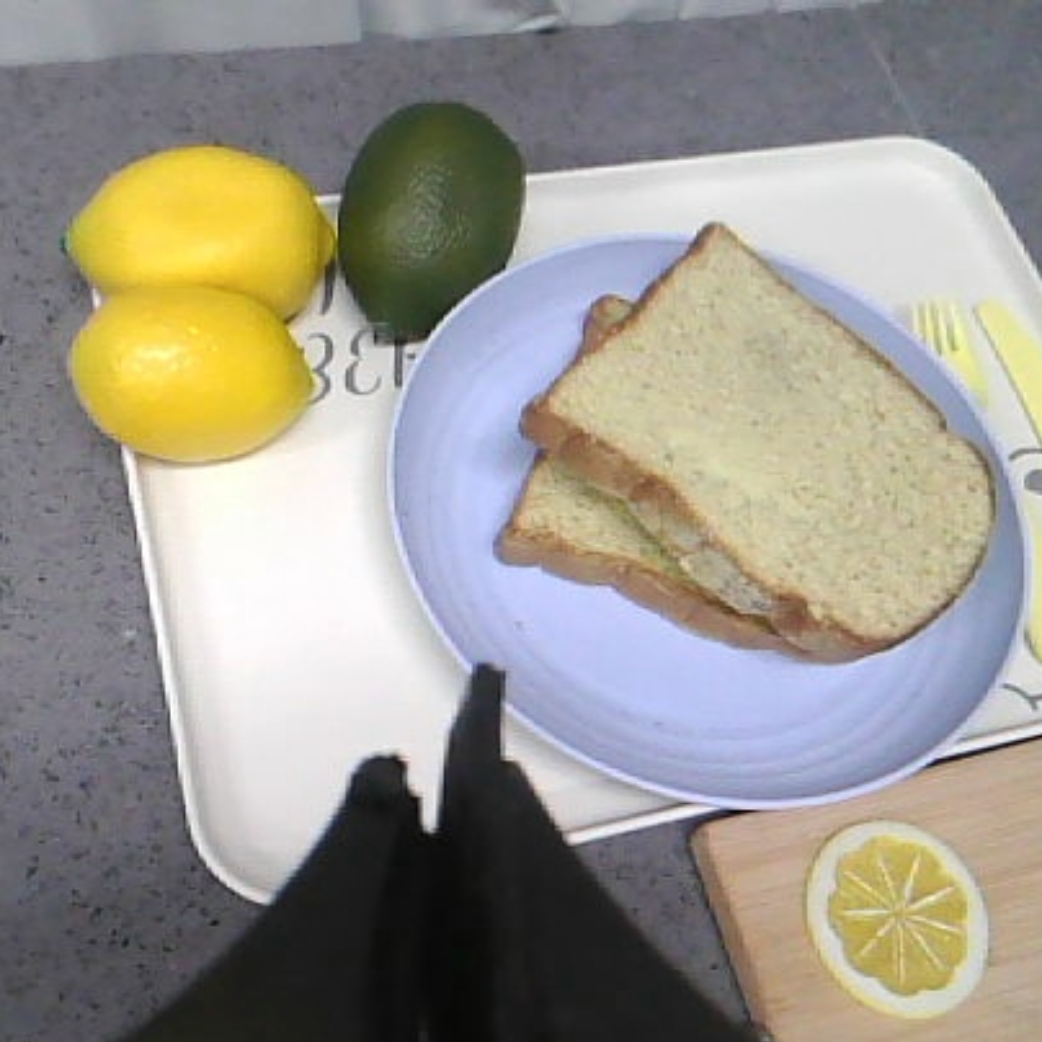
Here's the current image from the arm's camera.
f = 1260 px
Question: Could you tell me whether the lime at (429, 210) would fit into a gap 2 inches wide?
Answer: No

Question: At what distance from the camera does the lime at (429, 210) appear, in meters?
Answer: Approximately 0.435 meters.

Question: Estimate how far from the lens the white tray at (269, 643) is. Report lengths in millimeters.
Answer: 418 millimeters.

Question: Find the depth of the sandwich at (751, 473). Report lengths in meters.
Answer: It's about 0.403 meters away.

